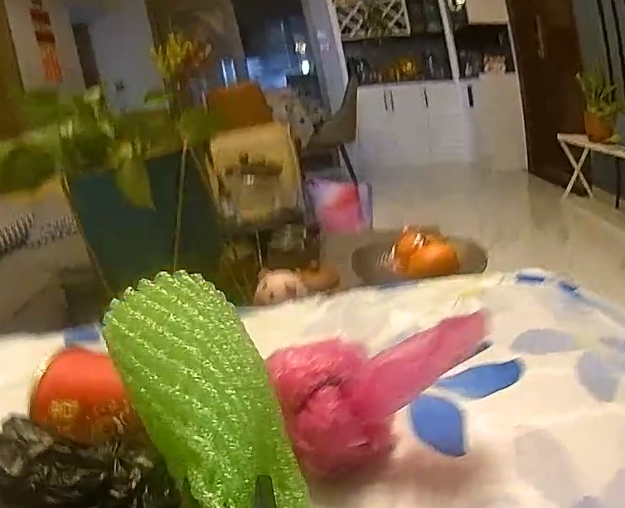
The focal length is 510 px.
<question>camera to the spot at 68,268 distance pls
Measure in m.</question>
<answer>About 1.48 meters from the camera.</answer>
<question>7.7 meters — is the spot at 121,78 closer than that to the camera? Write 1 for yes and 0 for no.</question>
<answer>1</answer>
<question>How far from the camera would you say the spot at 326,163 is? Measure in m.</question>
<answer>About 3.66 meters.</answer>
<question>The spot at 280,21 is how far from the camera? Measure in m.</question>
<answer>The camera is 4.54 meters from the spot at 280,21.</answer>
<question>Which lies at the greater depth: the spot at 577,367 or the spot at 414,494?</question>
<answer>The spot at 577,367, I'd say.</answer>
